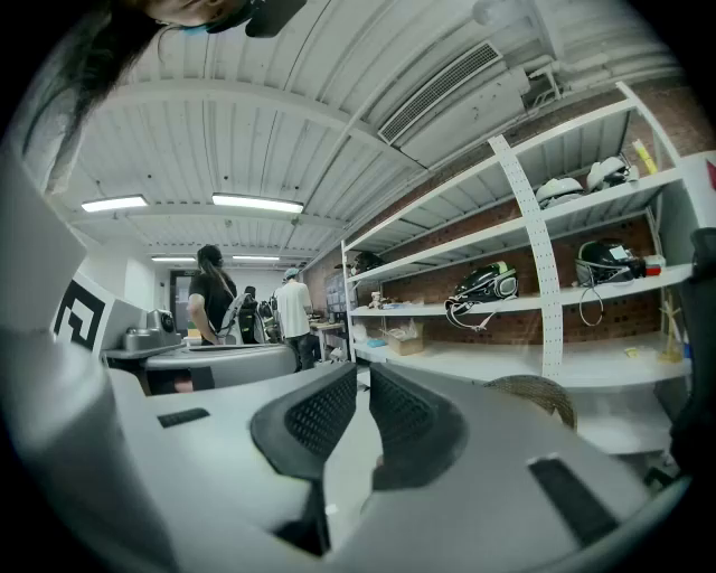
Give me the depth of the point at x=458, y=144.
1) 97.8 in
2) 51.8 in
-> 2
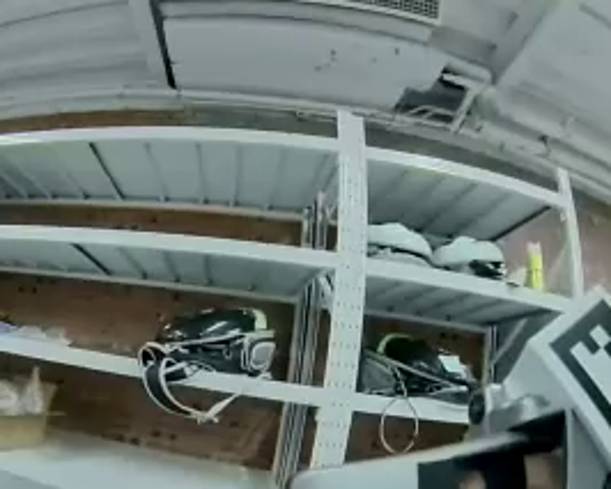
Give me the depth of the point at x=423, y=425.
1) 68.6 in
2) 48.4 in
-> 1
